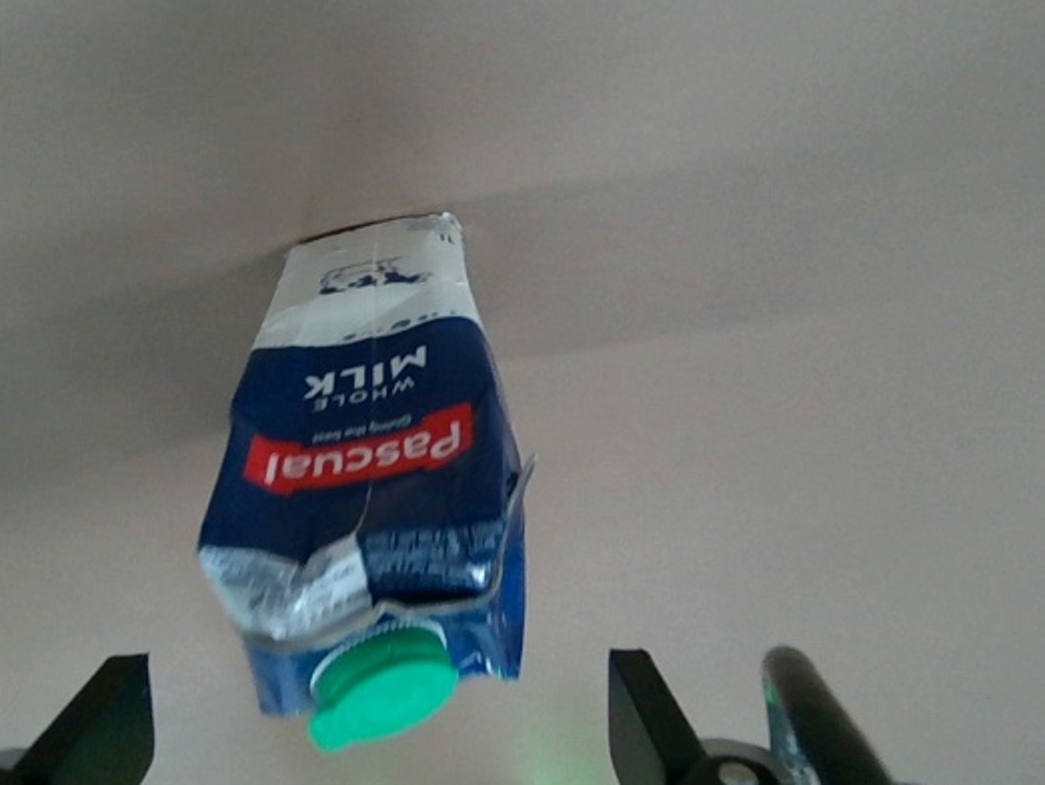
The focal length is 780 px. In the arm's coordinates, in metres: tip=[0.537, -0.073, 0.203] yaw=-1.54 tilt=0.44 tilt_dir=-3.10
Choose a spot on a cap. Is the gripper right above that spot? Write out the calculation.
Cap: pixel (393, 679)
Going straight down, the gripper lands at: (380, 663)
Error right in the image ≈ 0.003 m
Error up in the image ≈ -0.004 m
Image right, in the arm's axes = (cos(yaw), sin(yaw)) = (cos(-1.54), sin(-1.54)) = (0.031, -1.000)
Image up, in the arm's axes = (-sin(yaw), cos(yaw)) = (1.000, 0.031)
Move = error right × image right + error up × image up = 0.003 × (0.031, -1.000) + (-0.004) × (1.000, 0.031) = (-0.004, -0.003) m
Goal = tip + move = (0.537, -0.073) + (-0.004, -0.003) = (0.533, -0.076) m
Distance to move = √((-0.004)² + (-0.003)²) = 0.005 m
Lined up (within 0.02 m)? 0.005 < 0.02, so yes
